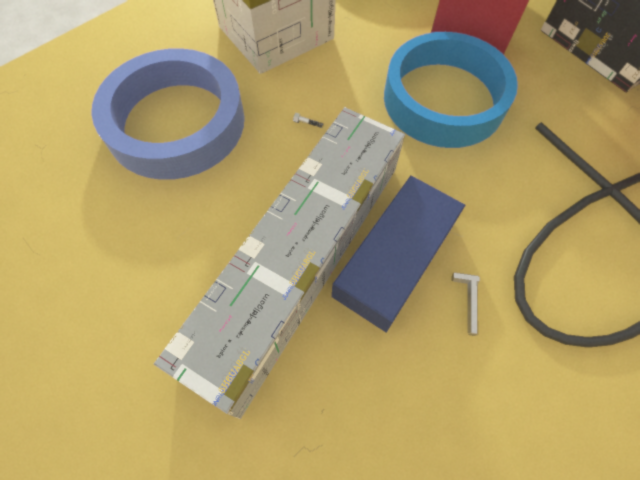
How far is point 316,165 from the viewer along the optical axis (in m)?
0.255

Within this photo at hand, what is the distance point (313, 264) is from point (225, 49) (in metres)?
0.226

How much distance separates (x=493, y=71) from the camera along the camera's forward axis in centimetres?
32.4

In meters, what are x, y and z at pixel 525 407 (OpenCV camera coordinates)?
(0.112, 0.091, 0.234)

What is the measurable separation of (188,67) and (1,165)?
149 millimetres

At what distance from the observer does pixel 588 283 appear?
266mm

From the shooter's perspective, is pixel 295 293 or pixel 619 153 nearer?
pixel 295 293

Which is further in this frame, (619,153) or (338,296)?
(619,153)

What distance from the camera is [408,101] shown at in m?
0.299

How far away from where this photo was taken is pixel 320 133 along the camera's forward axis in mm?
317

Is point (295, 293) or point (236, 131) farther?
point (236, 131)

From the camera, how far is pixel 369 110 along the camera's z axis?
1.071 ft

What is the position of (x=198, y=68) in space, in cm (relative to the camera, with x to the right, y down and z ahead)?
(-9.0, -12.6, 31.7)

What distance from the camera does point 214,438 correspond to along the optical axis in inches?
8.92

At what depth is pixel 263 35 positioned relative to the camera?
31.4cm

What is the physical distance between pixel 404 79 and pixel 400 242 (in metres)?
0.159

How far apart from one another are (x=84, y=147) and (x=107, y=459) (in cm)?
20.9
